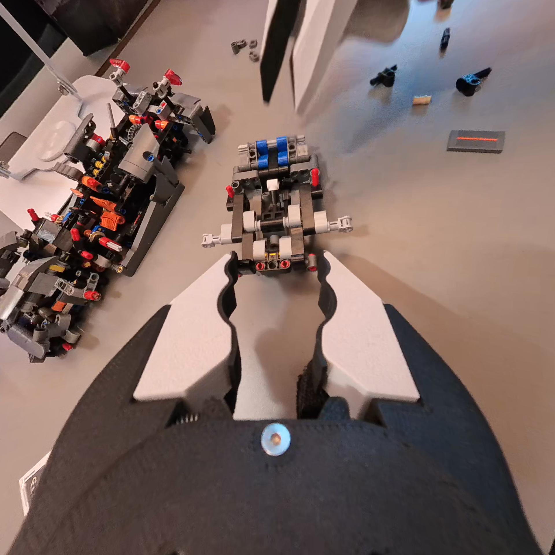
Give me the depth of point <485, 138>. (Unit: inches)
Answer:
It's about 6.5 inches away.
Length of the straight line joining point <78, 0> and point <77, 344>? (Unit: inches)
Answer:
Roughly 17.8 inches.
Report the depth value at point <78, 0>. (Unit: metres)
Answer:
Around 0.313 metres.
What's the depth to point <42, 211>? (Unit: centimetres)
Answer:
The depth is 27.8 centimetres.
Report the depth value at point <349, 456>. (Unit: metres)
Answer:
0.047 metres.
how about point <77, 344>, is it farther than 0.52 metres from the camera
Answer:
no
